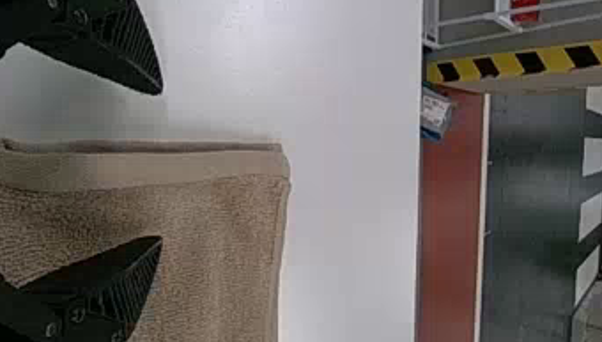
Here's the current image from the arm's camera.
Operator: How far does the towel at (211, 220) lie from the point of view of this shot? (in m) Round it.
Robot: 0.2
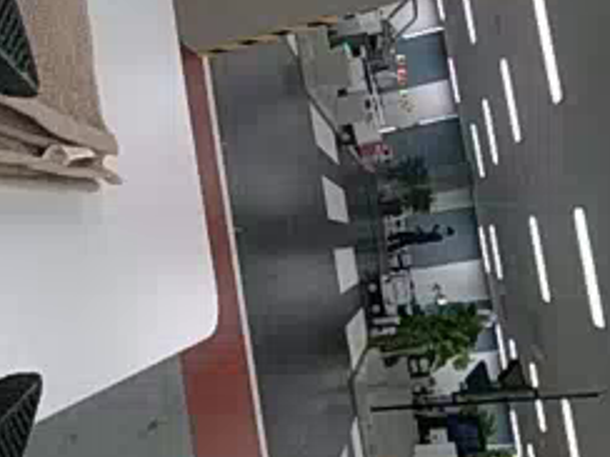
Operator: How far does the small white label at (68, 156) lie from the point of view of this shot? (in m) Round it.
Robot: 0.3
